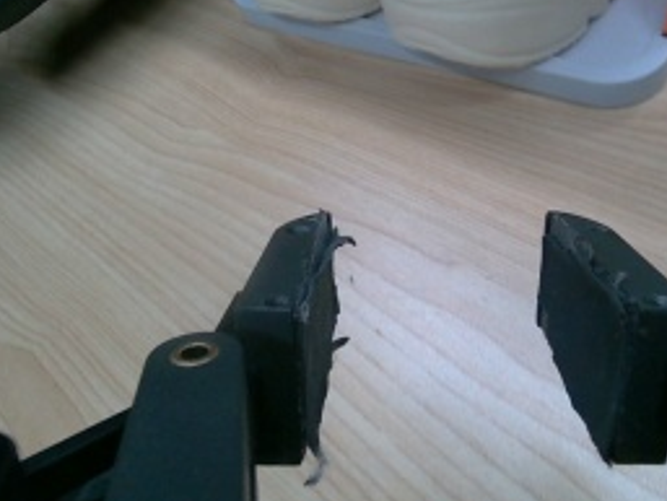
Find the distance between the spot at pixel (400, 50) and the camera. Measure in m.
0.256 m
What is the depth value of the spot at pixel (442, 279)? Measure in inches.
7.5 in
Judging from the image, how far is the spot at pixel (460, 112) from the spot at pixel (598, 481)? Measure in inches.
5.8 in
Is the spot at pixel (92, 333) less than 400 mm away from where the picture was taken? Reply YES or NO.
YES
